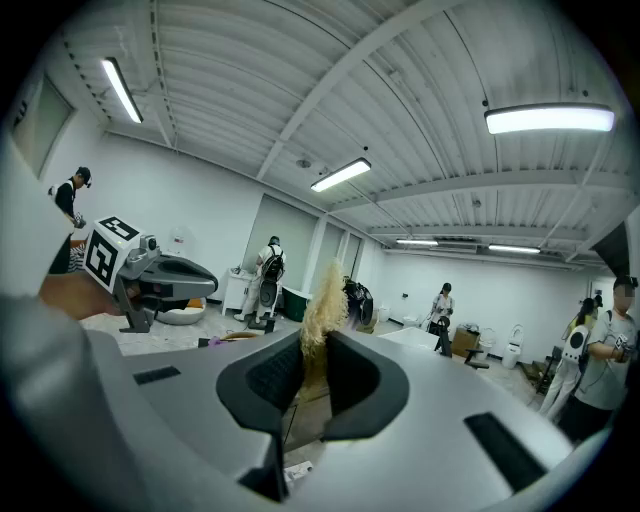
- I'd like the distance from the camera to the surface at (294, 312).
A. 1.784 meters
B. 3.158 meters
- B. 3.158 meters
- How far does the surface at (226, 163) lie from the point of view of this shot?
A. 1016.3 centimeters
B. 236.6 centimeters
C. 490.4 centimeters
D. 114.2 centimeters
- B. 236.6 centimeters
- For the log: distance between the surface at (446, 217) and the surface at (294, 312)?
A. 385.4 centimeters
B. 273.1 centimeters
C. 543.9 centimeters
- A. 385.4 centimeters
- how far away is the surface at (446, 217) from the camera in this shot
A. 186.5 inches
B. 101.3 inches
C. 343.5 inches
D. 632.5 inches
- B. 101.3 inches
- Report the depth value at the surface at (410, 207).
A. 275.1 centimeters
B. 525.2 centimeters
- A. 275.1 centimeters
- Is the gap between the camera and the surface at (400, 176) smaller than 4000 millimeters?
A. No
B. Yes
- B. Yes
